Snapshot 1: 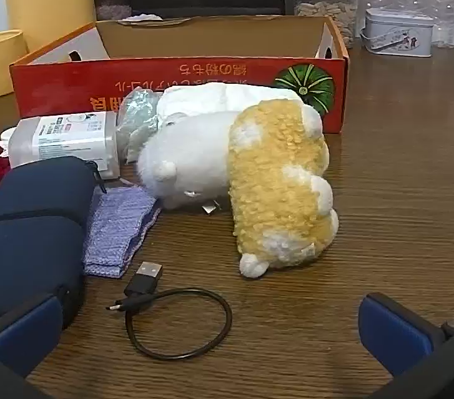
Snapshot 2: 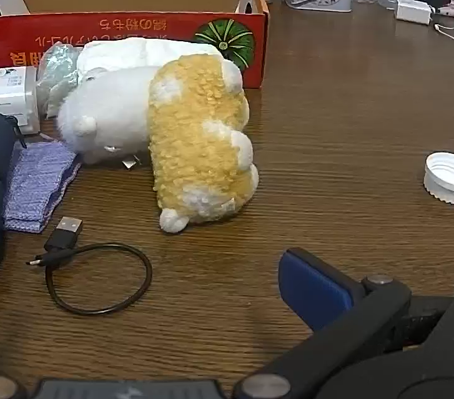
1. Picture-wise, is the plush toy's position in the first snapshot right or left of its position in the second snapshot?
right
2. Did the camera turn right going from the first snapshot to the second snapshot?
yes
